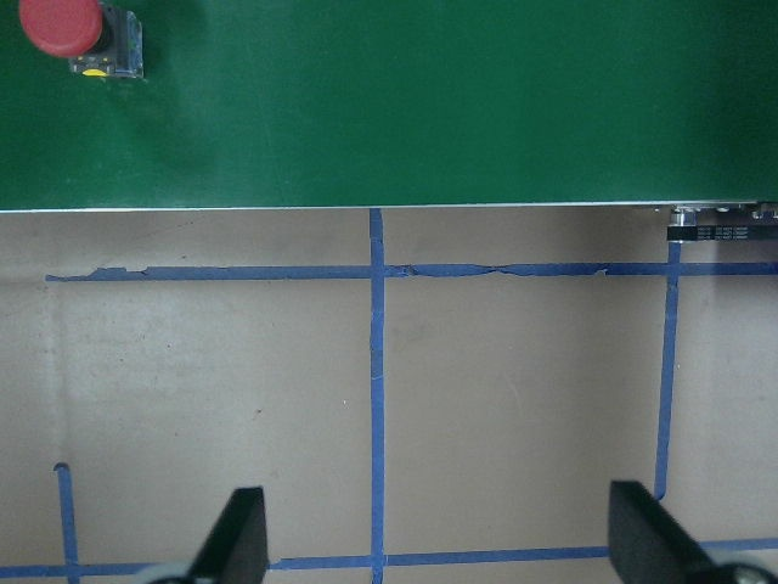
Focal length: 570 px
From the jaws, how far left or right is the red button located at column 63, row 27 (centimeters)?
Just about 17.8 cm to the left.
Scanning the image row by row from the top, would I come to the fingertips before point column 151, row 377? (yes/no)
No.
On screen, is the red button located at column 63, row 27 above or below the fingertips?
In the picture, the red button located at column 63, row 27 is above the fingertips.
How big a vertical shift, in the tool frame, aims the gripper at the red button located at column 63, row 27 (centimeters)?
Just 17.7 cm up.
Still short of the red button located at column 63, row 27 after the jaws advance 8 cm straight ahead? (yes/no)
yes
